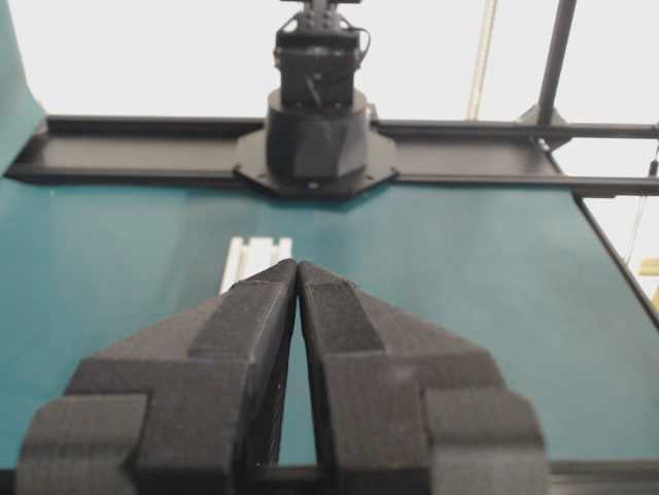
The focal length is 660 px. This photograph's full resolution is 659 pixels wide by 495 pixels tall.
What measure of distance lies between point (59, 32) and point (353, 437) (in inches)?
54.82

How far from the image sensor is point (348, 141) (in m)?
0.800

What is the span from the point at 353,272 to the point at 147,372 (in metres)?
0.593

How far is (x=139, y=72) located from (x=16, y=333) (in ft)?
2.933

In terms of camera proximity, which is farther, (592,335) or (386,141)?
(386,141)

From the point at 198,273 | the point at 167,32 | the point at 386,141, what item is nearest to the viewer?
the point at 198,273

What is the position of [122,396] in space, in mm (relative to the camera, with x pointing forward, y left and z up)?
(87, 26, -20)

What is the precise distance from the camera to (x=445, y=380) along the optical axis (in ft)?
0.295

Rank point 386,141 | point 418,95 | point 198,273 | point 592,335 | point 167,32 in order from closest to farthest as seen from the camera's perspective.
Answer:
point 592,335 < point 198,273 < point 386,141 < point 167,32 < point 418,95

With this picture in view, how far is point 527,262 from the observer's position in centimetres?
70.1

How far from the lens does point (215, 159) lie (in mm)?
897

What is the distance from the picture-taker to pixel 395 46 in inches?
55.63

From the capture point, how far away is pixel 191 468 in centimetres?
8.1

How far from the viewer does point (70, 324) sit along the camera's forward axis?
604 mm

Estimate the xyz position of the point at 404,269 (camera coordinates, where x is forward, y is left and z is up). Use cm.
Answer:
(68.8, -9.0, -2.8)

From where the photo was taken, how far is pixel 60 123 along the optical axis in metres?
0.964

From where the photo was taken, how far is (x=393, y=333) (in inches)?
4.14

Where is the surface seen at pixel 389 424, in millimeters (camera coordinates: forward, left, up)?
(85, -9, -24)

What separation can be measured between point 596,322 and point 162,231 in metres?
0.466

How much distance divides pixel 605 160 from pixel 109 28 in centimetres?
98.4

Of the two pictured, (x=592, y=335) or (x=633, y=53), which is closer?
(x=592, y=335)

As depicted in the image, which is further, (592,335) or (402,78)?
(402,78)

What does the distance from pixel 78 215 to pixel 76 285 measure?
143mm
